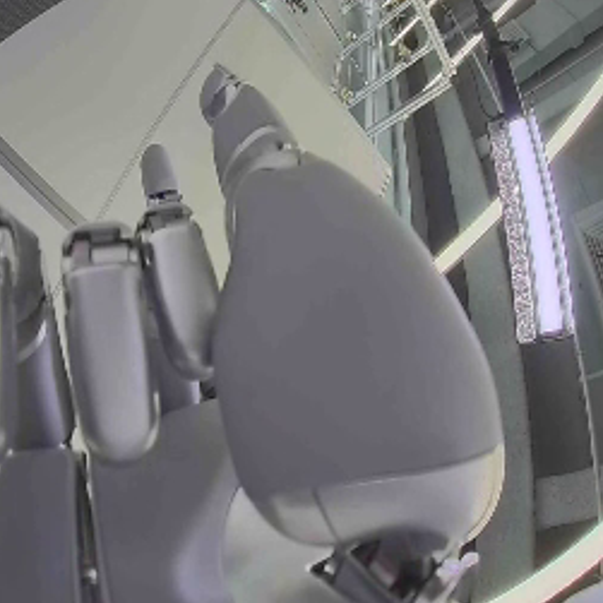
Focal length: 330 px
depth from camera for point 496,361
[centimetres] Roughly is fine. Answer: 208
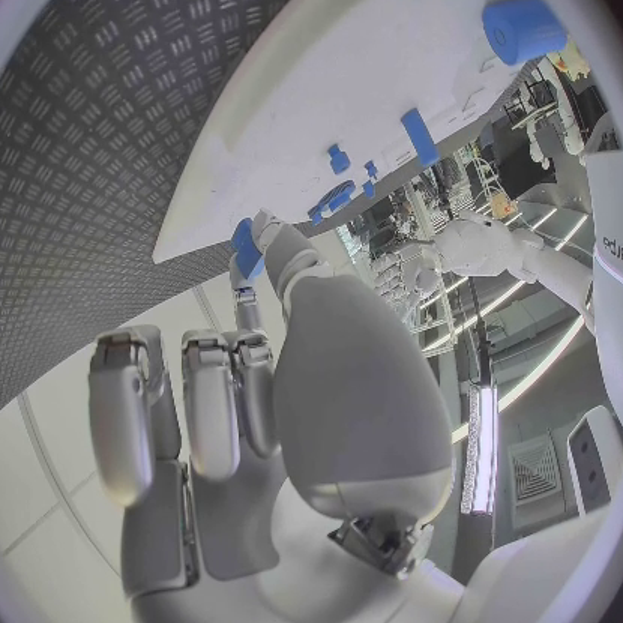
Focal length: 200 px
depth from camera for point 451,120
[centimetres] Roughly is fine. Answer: 19
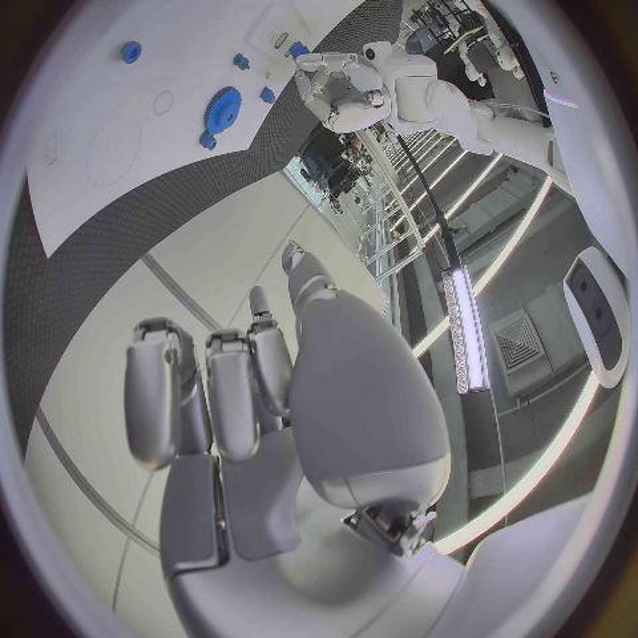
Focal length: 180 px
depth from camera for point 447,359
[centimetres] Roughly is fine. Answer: 198
